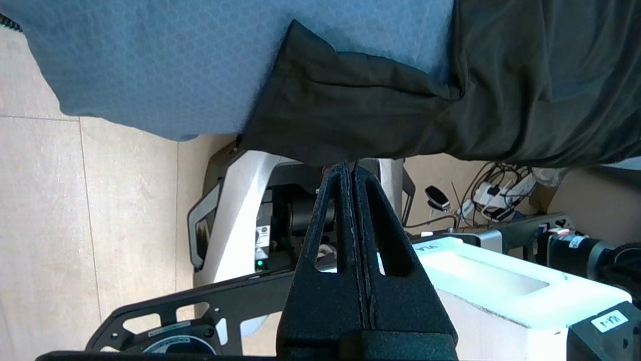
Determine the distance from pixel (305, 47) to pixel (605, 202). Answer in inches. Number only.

57.2

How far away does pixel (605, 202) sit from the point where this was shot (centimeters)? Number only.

120.4

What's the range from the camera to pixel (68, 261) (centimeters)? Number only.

84.4

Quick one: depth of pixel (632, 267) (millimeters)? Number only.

480

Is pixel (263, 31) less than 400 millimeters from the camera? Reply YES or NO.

YES

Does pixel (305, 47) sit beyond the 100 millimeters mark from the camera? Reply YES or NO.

YES

